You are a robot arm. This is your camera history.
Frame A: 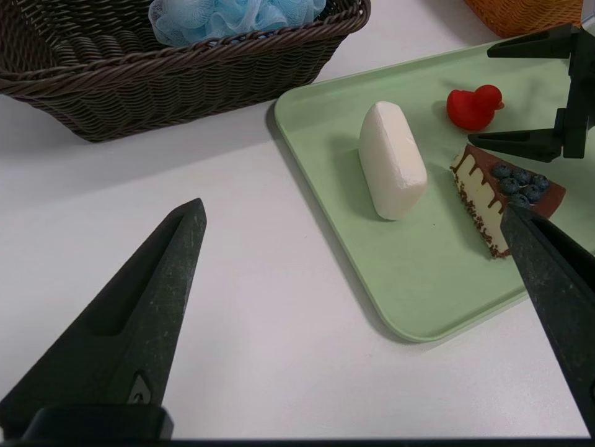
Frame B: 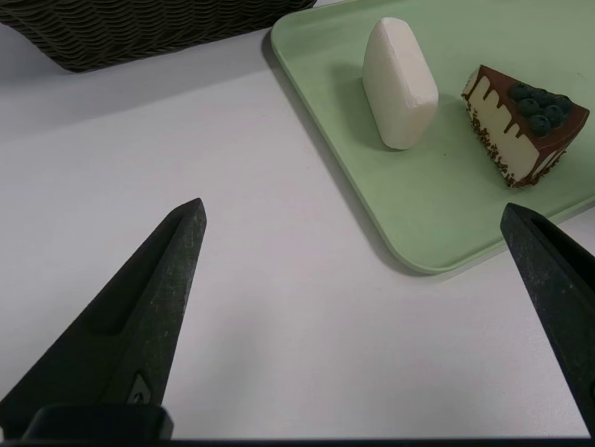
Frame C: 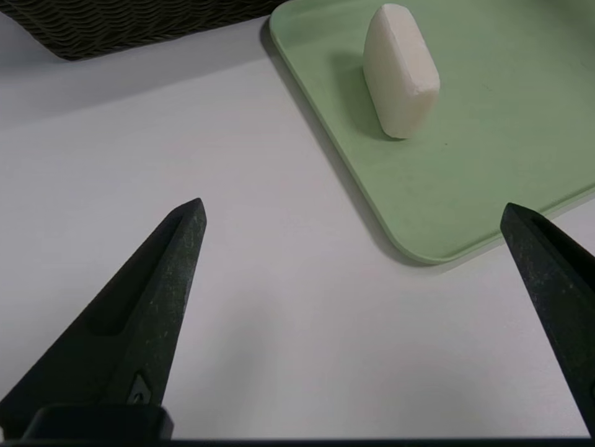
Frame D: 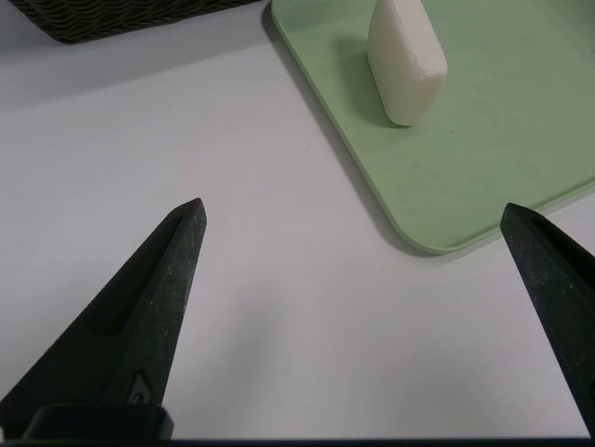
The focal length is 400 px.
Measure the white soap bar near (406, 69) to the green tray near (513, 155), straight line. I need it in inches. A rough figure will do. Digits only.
4
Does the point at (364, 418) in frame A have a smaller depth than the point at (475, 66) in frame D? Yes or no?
Yes.
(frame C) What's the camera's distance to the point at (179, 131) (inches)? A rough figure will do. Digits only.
12
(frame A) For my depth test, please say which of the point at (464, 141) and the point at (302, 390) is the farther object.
point at (464, 141)
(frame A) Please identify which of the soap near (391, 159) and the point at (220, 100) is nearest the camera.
soap near (391, 159)
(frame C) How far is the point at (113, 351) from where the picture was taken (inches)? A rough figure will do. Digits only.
3
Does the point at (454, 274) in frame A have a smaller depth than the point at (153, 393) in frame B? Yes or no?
No.
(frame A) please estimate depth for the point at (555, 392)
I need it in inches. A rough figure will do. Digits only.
11
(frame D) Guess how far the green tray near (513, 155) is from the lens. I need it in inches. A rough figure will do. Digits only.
12
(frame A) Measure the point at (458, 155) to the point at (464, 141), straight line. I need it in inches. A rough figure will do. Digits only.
2
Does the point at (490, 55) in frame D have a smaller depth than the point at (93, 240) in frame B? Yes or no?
No.
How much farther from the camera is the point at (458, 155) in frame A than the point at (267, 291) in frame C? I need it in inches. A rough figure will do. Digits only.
4
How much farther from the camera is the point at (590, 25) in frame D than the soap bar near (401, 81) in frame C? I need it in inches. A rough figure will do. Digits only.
4
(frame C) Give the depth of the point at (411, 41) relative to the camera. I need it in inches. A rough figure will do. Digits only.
11
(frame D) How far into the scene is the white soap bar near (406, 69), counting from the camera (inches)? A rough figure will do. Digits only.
10
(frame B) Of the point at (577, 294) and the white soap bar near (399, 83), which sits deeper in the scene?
white soap bar near (399, 83)
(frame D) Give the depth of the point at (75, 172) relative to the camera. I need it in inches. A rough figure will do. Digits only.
11
